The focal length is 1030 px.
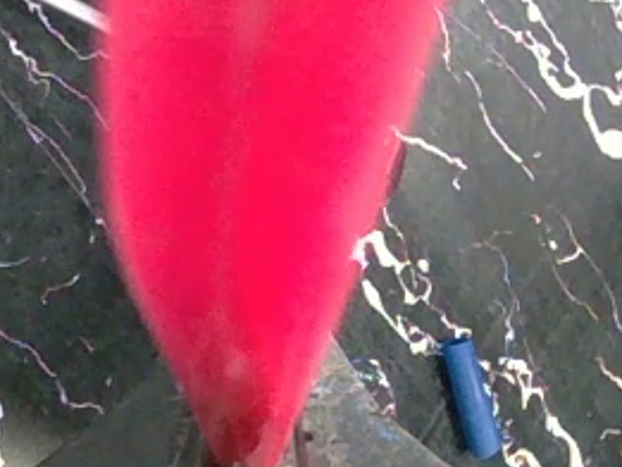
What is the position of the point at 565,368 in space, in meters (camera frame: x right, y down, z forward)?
(0.101, 0.053, 0.413)

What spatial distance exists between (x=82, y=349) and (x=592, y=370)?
0.749ft

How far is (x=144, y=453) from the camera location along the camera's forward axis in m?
0.093

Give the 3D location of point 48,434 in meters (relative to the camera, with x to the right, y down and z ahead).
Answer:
(-0.070, 0.053, 0.272)

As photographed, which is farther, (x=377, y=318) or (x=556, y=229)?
(x=556, y=229)

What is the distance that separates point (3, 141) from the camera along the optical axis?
0.270 m

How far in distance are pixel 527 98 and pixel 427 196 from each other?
72 millimetres

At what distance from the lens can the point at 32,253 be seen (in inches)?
10.75

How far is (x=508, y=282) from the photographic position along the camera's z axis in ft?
1.293

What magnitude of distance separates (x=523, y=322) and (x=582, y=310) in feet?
0.123

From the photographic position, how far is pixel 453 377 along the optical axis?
14.40 inches

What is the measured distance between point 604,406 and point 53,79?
265 millimetres

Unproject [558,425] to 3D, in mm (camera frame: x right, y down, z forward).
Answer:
(96, 75, 407)

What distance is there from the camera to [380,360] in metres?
0.349

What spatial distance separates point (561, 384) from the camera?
1.342 feet

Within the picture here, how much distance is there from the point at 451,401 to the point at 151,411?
0.275 m

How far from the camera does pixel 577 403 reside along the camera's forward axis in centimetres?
41.5

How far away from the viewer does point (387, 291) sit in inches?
13.91

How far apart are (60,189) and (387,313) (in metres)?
0.125
